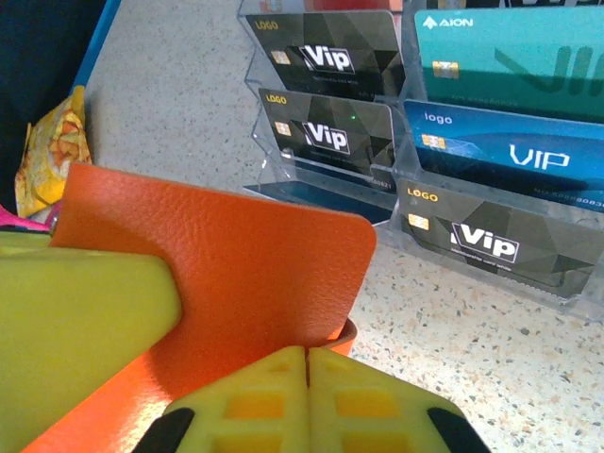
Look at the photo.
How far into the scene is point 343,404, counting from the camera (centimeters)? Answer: 7.2 centimeters
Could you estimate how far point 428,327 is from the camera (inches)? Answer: 7.9 inches
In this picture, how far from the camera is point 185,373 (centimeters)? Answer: 8.1 centimeters
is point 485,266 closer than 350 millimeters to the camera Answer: Yes
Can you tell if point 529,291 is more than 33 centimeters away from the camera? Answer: No
